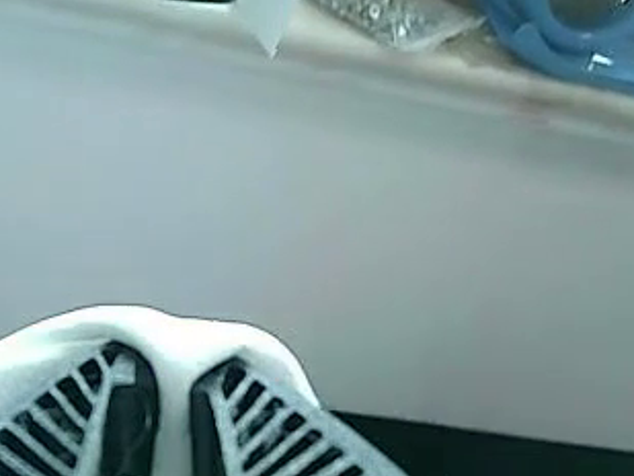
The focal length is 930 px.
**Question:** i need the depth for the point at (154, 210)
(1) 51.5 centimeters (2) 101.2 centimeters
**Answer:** (1)

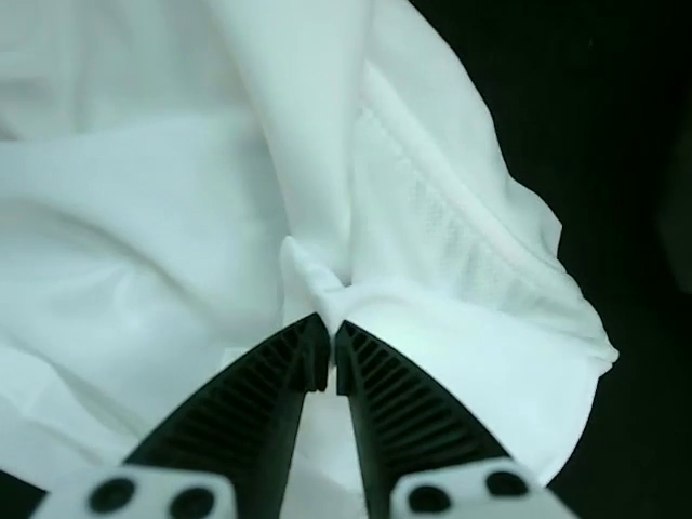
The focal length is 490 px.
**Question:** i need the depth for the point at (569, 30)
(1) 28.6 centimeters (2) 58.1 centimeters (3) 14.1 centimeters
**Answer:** (3)

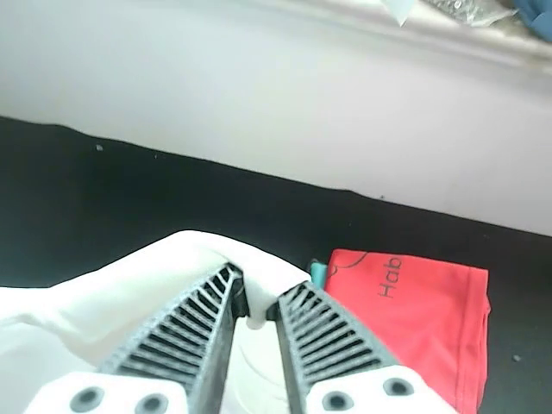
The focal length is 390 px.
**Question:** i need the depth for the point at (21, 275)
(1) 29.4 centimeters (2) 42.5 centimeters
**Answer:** (2)

